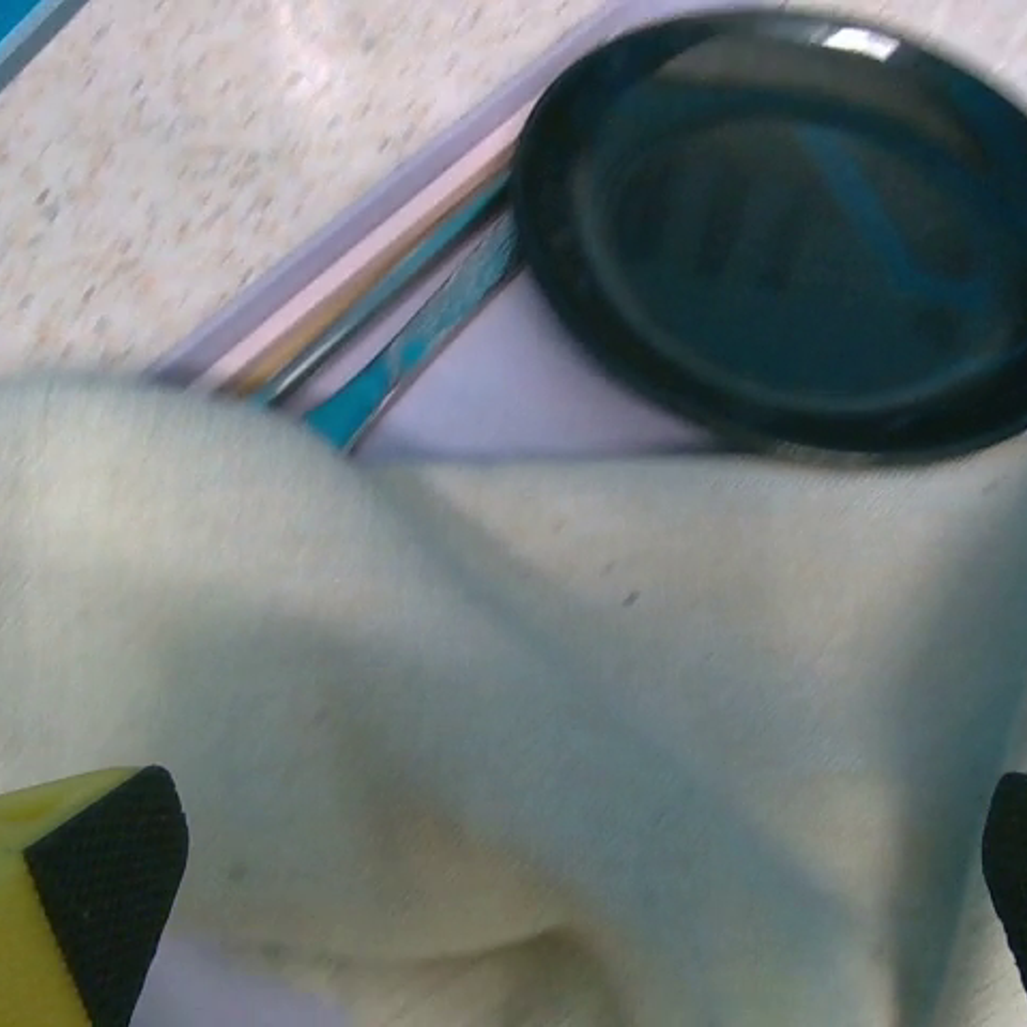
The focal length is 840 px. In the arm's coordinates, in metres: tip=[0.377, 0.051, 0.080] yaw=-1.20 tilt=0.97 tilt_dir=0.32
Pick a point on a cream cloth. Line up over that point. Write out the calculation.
Cream cloth: at (531, 685)
Where the gripper would land: (570, 843)
Error right in the image: about -0.006 m
Error up in the image: about 0.023 m
Image right, in the arm's axes = (cos(yaw), sin(yaw)) = (cos(-1.20), sin(-1.20)) = (0.362, -0.932)
Image up, in the arm's axes = (-sin(yaw), cos(yaw)) = (0.932, 0.362)
Move = error right * image right + error up * image up = -0.006 * (0.362, -0.932) + 0.023 * (0.932, 0.362) = (0.019, 0.014) m
New position = tip + move = (0.377, 0.051) + (0.019, 0.014) = (0.396, 0.065) m
Distance to move = sqrt(0.019^2 + 0.014^2) = 0.024 m
Lined up before moving (within 0.02 m)? 0.024 >= 0.02, so no
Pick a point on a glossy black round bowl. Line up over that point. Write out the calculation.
Glossy black round bowl: at (818, 225)
Where the gripper would land: (570, 843)
Error right in the image: about 0.065 m
Error up in the image: about 0.156 m
Image right, in the arm's axes = (cos(yaw), sin(yaw)) = (cos(-1.20), sin(-1.20)) = (0.362, -0.932)
Image up, in the arm's axes = (-sin(yaw), cos(yaw)) = (0.932, 0.362)
Move = error right * image right + error up * image up = 0.065 * (0.362, -0.932) + 0.156 * (0.932, 0.362) = (0.169, -0.004) m
New position = tip + move = (0.377, 0.051) + (0.169, -0.004) = (0.546, 0.047) m
Distance to move = sqrt(0.169^2 + (-0.004)^2) = 0.169 m
Lined up before moving (within 0.02 m)? 0.169 >= 0.02, so no
